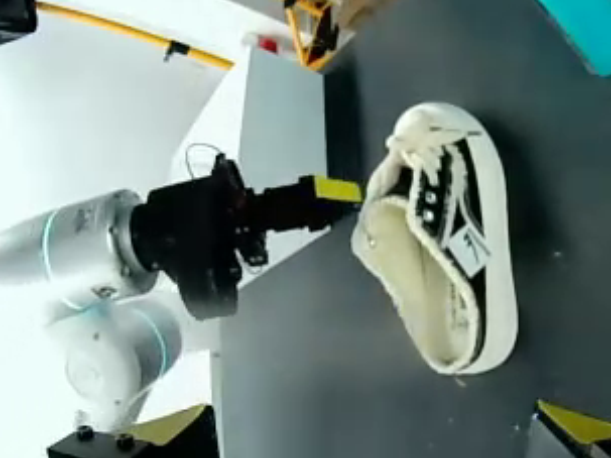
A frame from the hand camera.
Is it the case that point <115, 237> lies farther from the camera than point <416, 33>? Reply YES or NO.
=> NO.
Is it the case that the shoe seen at <444, 259> lies farther from the camera than point <148, 53>? Reply YES or NO.
=> NO.
Is it the case that point <273, 43> lies farther from the camera than point <164, 109>? Reply YES or NO.
=> YES.
Is it the case that point <111, 354> lies farther from the camera than point <240, 418>? Reply YES or NO.
=> NO.
